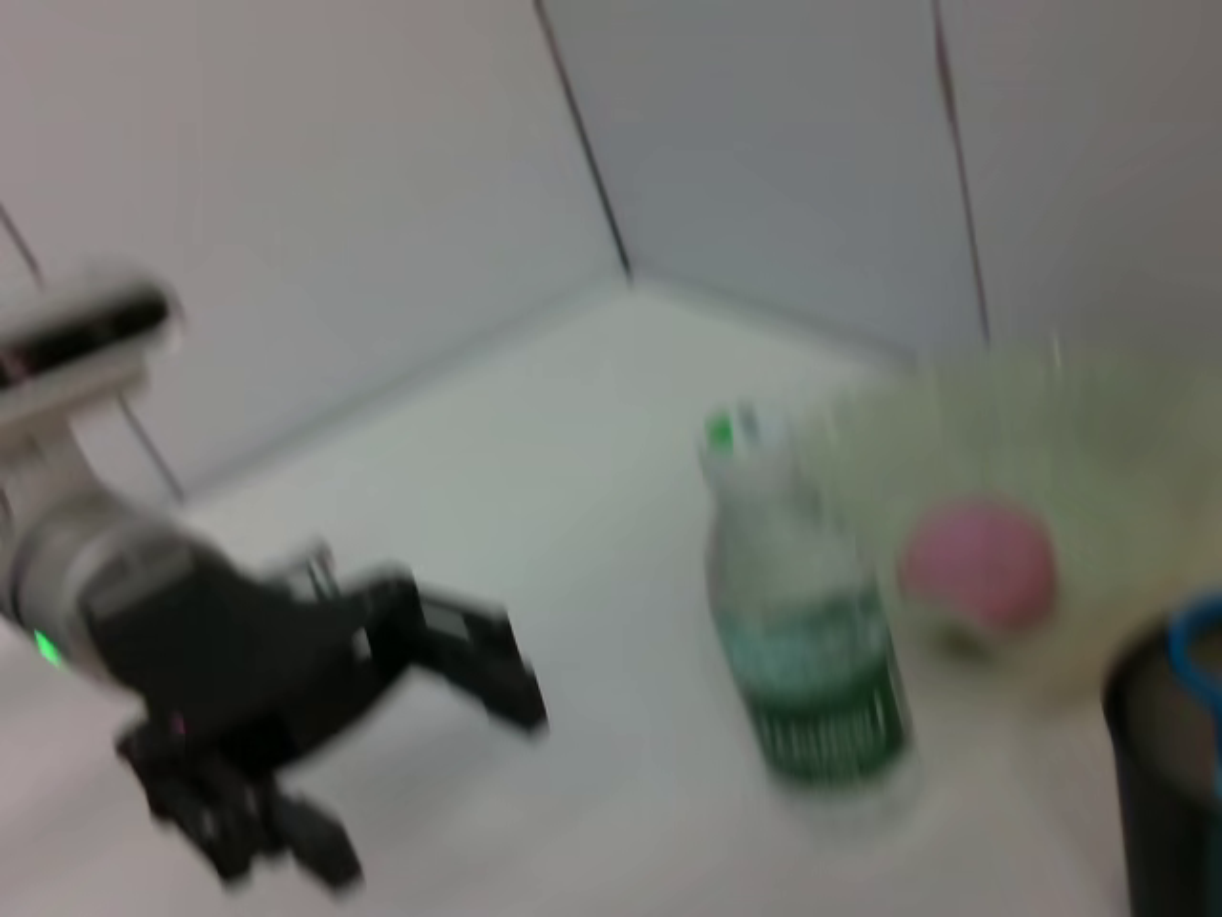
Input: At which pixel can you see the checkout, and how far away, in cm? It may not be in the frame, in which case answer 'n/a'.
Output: n/a
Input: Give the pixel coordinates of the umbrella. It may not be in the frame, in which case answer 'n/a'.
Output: n/a
